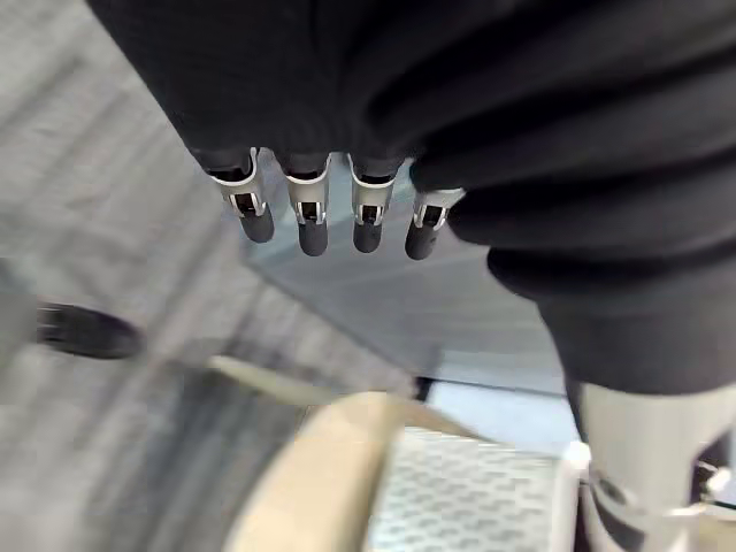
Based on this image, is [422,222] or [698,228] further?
[422,222]

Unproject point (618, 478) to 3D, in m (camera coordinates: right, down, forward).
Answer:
(0.084, 0.067, 0.121)

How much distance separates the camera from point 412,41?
0.166 ft

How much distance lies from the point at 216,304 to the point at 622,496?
69.7 centimetres

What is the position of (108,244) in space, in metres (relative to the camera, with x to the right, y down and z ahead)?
(-0.441, -0.070, 0.571)

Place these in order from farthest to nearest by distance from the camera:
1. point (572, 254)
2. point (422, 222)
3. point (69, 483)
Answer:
point (69, 483) > point (422, 222) > point (572, 254)

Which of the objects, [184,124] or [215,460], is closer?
[184,124]

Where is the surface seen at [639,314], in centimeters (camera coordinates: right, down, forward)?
(5.0, 0.5, 6.6)

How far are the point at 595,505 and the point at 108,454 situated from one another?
659mm

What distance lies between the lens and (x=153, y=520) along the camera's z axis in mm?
564

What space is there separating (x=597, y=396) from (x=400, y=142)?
89mm

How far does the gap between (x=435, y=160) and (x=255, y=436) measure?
760mm

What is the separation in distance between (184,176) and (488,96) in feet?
2.494

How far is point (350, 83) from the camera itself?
60 millimetres

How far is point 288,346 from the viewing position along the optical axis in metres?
0.786

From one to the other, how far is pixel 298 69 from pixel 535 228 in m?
0.050

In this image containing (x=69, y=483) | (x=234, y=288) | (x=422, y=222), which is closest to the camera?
(x=422, y=222)

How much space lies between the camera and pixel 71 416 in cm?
50.4

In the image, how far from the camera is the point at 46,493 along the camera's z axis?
1.563 ft

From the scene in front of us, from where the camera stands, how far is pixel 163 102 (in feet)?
0.246

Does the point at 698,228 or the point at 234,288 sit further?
the point at 234,288

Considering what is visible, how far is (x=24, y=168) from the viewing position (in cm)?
51.1

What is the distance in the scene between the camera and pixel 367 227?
0.571 ft
